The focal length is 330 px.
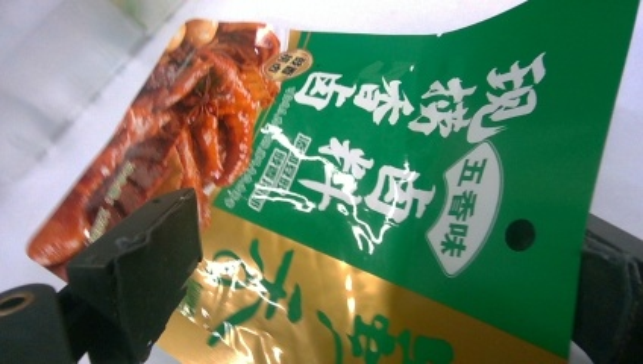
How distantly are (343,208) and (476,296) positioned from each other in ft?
0.17

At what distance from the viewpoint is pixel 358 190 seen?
123 mm

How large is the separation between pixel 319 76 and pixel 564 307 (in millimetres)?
124

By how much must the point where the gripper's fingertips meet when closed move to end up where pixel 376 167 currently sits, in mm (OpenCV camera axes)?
(12, -12, 12)

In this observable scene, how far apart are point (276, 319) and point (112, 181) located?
0.381 ft

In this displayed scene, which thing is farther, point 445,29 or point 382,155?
point 445,29

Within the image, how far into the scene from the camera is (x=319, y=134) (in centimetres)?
13.8

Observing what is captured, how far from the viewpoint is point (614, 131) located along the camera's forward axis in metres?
0.11

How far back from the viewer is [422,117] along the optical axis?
0.13 metres

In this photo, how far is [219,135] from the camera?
6.06 inches

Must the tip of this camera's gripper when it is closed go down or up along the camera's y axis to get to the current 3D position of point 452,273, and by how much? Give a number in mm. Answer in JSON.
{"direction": "down", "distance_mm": 22}

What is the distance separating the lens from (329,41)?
0.535ft

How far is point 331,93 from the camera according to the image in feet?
0.47

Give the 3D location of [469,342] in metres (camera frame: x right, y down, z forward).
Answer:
(0.043, 0.046, 0.094)

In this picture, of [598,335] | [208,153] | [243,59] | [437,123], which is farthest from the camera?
[243,59]

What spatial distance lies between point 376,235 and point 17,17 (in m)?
0.21

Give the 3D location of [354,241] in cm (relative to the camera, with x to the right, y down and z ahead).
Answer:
(1.2, 2.1, 11.7)

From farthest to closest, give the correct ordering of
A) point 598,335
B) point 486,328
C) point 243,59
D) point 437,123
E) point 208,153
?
point 243,59, point 208,153, point 437,123, point 486,328, point 598,335

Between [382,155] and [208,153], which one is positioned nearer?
[382,155]

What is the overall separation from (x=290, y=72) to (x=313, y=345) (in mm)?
119

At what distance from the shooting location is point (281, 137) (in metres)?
0.14

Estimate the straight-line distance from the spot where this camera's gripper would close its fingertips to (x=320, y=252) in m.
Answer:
0.02

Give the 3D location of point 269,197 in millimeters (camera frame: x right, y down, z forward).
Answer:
(-21, 7, 133)

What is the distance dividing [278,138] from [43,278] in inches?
5.75

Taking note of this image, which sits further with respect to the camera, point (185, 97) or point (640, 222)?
point (185, 97)

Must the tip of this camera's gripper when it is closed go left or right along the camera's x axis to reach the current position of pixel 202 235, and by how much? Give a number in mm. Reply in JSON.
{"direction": "left", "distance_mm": 58}

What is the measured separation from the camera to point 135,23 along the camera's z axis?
213 millimetres
